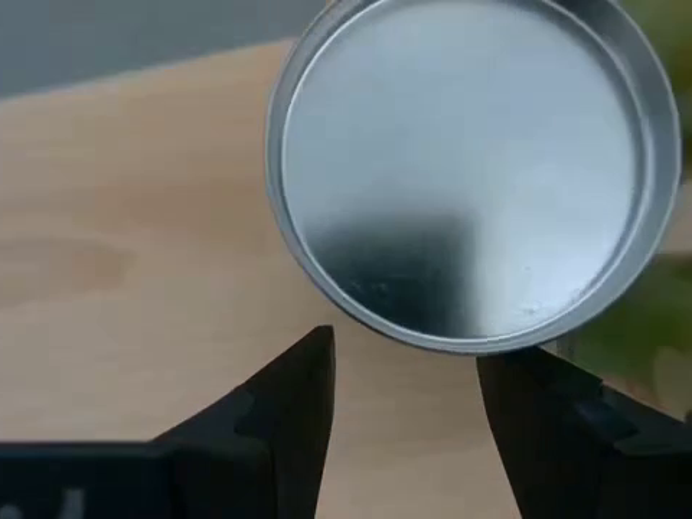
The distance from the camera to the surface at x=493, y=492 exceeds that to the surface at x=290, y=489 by one hundred millimetres.
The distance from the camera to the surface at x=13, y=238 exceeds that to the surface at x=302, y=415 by one hundred seventeen millimetres.
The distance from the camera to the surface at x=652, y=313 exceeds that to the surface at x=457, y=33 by twenty-six millimetres.
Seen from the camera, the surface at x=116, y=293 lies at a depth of one hundred eighty-five millimetres.
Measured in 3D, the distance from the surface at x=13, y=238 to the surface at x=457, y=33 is one hundred eighty-six millimetres.
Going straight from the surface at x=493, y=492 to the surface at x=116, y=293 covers one hundred sixty millimetres.
